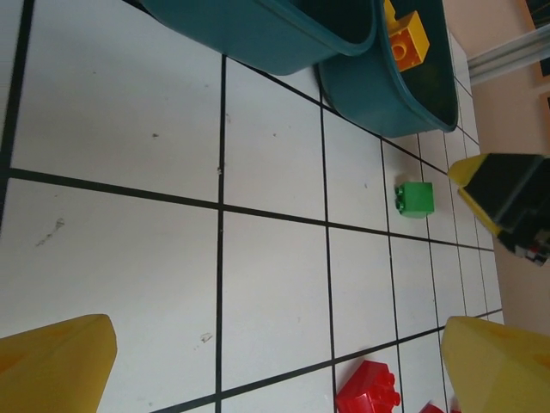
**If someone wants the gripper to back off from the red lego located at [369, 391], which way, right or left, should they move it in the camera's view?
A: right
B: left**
B

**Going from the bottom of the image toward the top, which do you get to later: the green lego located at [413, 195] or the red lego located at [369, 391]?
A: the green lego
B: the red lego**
A

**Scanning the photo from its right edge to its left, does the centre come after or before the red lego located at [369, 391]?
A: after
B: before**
A

